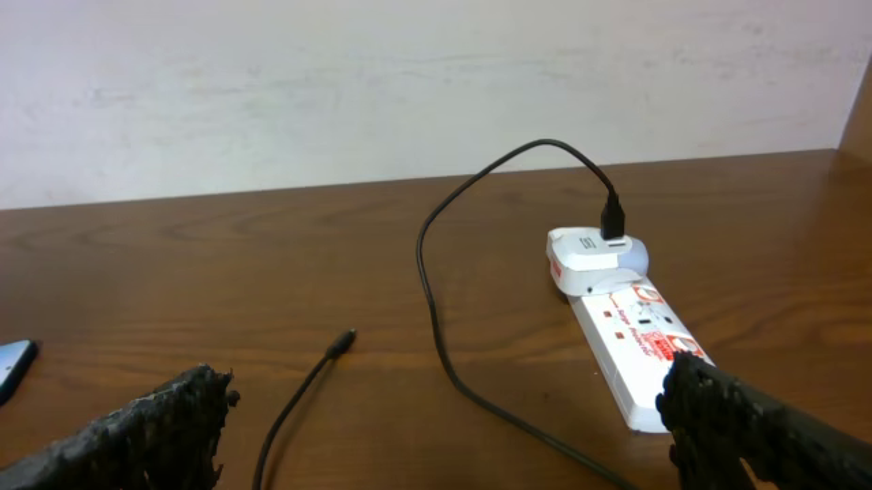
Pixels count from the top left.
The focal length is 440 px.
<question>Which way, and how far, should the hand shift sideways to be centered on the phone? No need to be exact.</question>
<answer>left by 13 inches</answer>
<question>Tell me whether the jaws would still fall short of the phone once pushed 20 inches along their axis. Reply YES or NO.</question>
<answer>NO</answer>
